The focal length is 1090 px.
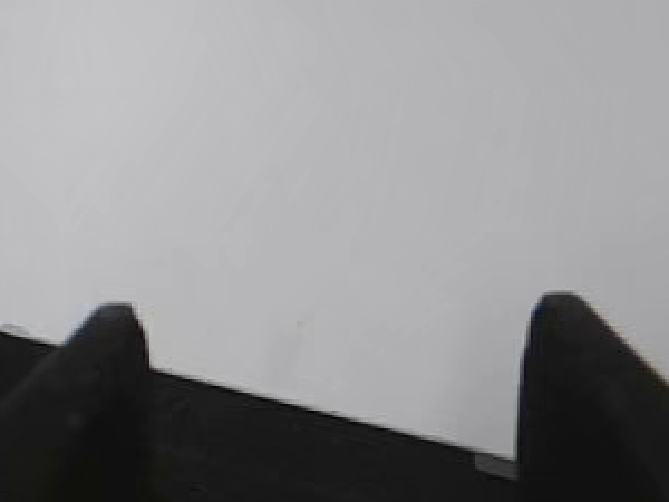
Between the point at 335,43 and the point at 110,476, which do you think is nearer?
the point at 110,476

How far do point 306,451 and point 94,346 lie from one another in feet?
2.883

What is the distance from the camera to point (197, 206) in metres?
0.308

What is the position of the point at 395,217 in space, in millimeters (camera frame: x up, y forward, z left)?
(9, 308, -17)

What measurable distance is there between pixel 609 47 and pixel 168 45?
0.427 feet

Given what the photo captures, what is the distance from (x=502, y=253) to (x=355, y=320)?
0.149 feet

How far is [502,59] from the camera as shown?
317 mm

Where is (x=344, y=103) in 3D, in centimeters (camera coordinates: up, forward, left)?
(4.3, 31.4, -0.3)

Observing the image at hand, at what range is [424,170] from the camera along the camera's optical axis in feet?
1.020

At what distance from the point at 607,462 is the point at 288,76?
0.235 metres

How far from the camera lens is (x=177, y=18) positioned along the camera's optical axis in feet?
1.043

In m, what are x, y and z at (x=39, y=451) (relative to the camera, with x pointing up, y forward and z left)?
(-0.016, 0.089, 0.023)

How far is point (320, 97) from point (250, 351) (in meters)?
0.075

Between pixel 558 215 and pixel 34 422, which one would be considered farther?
pixel 558 215

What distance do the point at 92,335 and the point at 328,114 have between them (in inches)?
8.30

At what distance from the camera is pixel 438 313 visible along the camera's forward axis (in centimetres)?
30.4

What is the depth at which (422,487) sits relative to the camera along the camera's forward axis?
0.965m

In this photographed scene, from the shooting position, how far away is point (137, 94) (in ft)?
1.028

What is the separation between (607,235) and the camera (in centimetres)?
30.8

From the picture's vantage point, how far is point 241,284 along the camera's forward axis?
304mm

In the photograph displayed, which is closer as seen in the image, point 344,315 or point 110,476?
point 110,476
